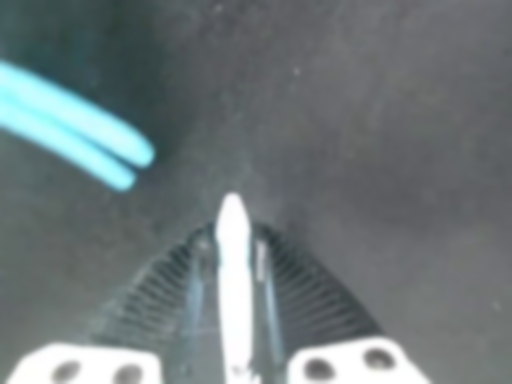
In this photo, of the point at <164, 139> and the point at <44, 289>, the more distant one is the point at <44, 289>.
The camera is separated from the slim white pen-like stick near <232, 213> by 12 cm.
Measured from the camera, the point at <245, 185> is 15 cm away.
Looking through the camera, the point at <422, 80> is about 13 cm away.
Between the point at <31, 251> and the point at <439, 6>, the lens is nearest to the point at <439, 6>.
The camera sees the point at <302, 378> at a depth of 7 cm.
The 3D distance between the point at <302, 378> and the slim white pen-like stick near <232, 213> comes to 6 cm.
